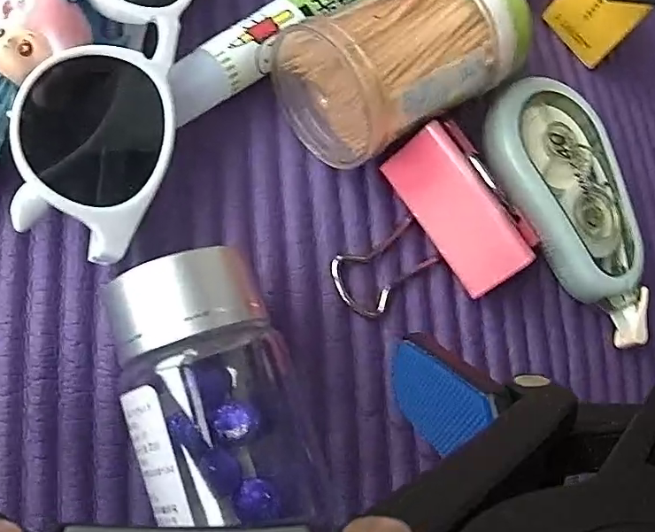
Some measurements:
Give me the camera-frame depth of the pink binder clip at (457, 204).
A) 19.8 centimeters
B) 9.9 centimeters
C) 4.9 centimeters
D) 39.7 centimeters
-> A
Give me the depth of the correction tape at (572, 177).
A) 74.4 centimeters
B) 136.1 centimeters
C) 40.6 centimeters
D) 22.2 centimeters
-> D
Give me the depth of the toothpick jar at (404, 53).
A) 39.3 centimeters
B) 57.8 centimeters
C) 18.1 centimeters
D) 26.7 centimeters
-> C
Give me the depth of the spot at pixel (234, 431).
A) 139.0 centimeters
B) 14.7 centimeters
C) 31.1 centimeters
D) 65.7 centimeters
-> B
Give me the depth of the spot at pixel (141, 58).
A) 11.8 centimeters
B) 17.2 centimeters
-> B
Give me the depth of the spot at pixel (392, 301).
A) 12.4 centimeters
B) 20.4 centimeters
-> B
